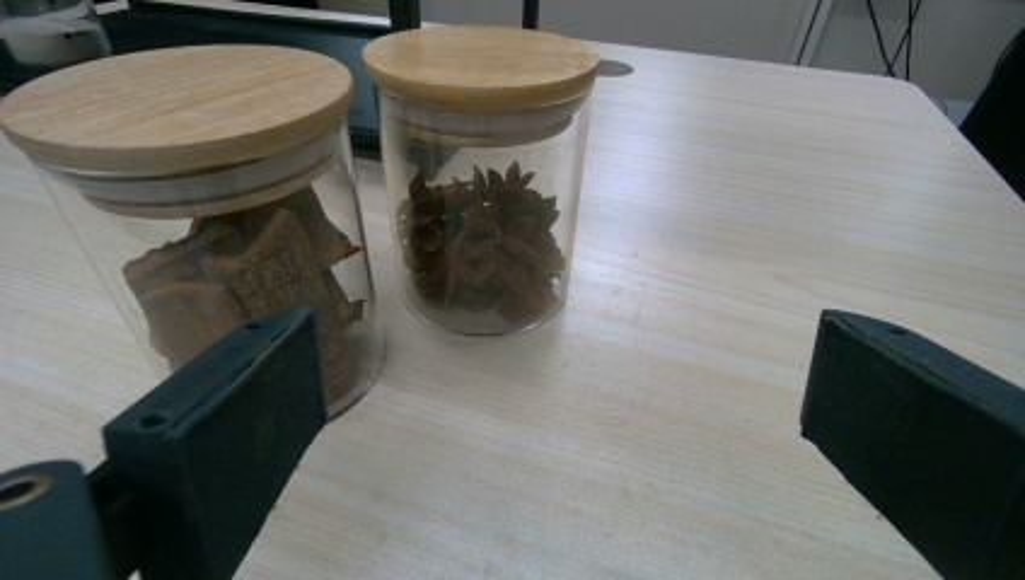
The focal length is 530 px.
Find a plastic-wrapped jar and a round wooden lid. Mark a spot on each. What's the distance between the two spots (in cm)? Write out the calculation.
Plastic-wrapped jar: at (482, 88), depth ≈ 12.7 cm
Round wooden lid: at (450, 66), depth ≈ 14.0 cm
Gap across the image ≈ 1.4 cm
Depth gap = 14.0 - 12.7 = 1.3 cm
Distance = sqrt(gap across the image^2 + depth gap^2) = sqrt(1.4^2 + 1.3^2) = 1.9 cm
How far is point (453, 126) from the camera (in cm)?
13.5
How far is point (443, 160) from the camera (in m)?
0.143
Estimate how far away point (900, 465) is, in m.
0.072
